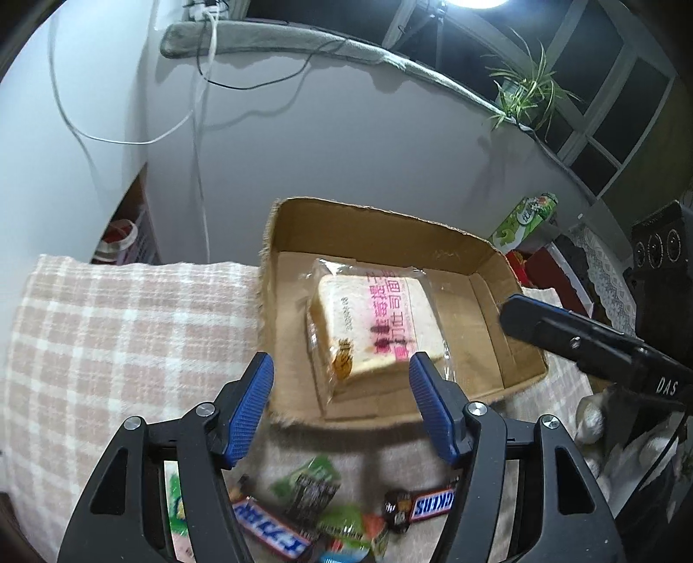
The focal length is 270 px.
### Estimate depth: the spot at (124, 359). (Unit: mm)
149 mm

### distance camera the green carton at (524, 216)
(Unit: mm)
741 mm

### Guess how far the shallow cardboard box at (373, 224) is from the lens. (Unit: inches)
9.5 in

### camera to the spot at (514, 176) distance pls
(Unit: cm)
65.5 cm

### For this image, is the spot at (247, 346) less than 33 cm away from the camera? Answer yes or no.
Yes

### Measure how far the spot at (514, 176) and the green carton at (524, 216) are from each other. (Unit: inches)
6.4 in

